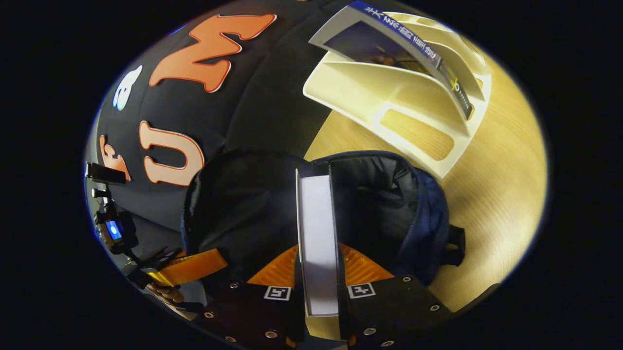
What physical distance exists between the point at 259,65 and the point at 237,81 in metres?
0.080

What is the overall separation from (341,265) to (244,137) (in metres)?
0.481

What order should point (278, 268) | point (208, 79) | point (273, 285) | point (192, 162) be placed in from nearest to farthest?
point (273, 285), point (278, 268), point (208, 79), point (192, 162)

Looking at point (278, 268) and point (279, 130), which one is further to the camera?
point (279, 130)

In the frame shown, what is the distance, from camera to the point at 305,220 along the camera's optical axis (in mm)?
138

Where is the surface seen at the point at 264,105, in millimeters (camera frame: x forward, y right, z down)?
(401, -142, -247)

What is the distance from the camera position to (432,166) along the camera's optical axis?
0.601ft

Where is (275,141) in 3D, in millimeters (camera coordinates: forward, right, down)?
(505, -126, -144)

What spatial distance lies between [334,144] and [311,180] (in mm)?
326

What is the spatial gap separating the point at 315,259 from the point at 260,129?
454 mm

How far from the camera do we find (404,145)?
0.232m

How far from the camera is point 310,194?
150 mm

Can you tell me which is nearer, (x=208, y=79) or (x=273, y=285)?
(x=273, y=285)

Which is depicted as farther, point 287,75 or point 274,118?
point 274,118

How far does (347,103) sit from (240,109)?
0.307 meters

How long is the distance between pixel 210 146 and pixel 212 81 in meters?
0.235

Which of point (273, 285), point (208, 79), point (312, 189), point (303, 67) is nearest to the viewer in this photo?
point (273, 285)

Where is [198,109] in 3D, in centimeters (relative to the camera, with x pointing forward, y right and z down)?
(31.9, -33.1, -22.9)

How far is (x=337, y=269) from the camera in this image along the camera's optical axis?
0.108 m

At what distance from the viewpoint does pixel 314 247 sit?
0.410 feet

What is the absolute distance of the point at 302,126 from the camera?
506mm

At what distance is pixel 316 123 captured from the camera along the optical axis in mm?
518

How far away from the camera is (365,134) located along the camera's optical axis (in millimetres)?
348
